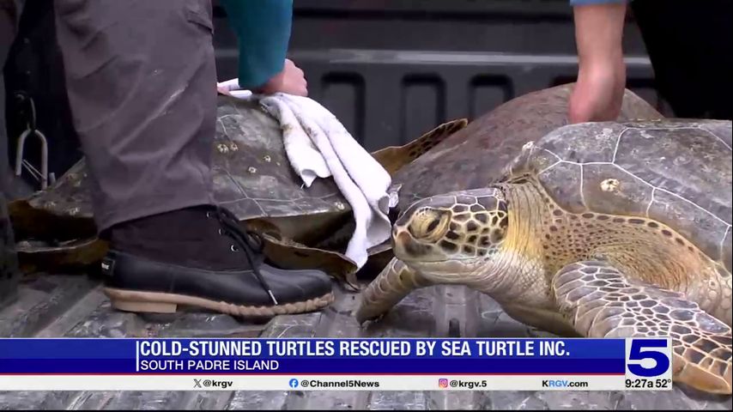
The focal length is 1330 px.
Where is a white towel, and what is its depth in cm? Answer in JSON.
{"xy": [329, 160], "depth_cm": 202.0}
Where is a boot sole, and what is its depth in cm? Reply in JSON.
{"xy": [219, 306], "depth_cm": 167.5}
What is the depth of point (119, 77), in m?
1.661
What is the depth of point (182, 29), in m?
1.674
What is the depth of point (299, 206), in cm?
202.0
